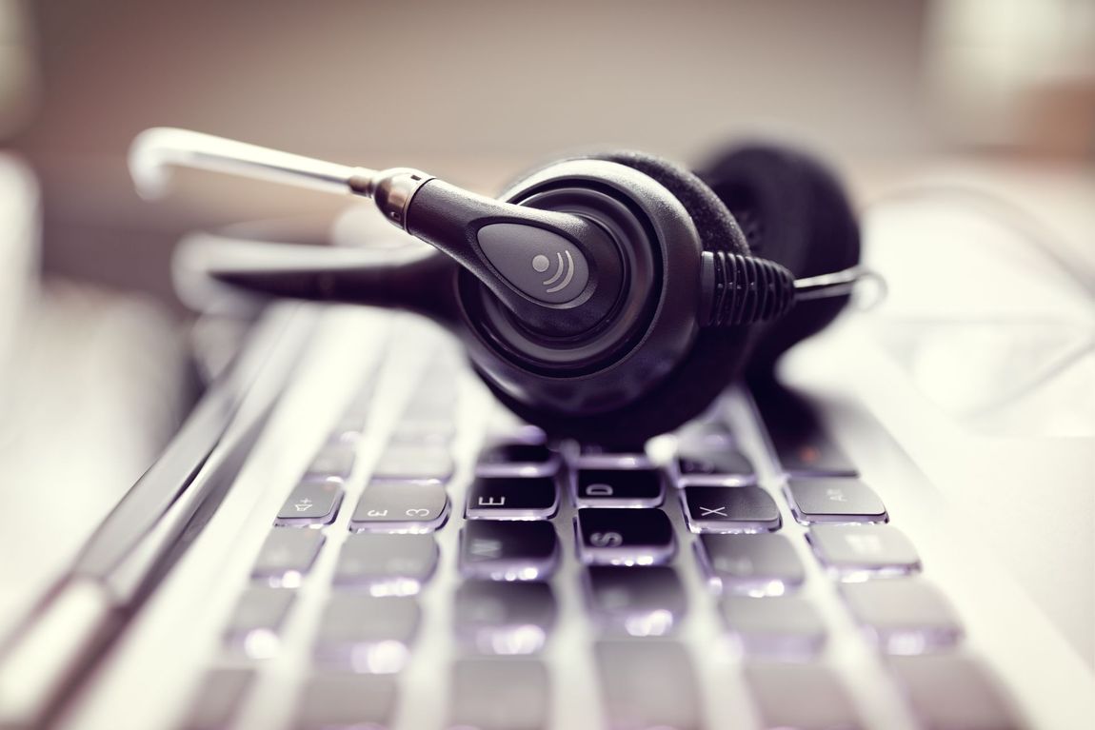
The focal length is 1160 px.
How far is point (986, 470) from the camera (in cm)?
20.8
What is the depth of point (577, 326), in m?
0.191
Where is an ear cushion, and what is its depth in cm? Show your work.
Pixel: (706, 349)
Edge pixels: (633, 447), (709, 189)
Size in pixels = √((709 − 633)² + (447 − 189)²) = 269 px
Physical size ≈ 4.6 cm
Distance = focal length × physical size ÷ size in pixels = 1160 × 4.6 ÷ 269 = 19.8 cm
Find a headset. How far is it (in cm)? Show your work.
Pixel: (573, 270)
Edge pixels: (140, 188), (846, 298)
Size in pixels = √((846 − 140)² + (298 − 188)²) = 715 px
Physical size ≈ 12.2 cm
Distance = focal length × physical size ÷ size in pixels = 1160 × 12.2 ÷ 715 = 19.8 cm
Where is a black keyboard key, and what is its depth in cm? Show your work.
Pixel: (904, 615)
Edge pixels: (841, 591), (962, 635)
Size in pixels = √((962 − 841)² + (635 − 591)²) = 129 px
Physical size ≈ 1.9 cm
Distance = focal length × physical size ÷ size in pixels = 1160 × 1.9 ÷ 129 = 17.1 cm
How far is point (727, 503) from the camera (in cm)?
19.4
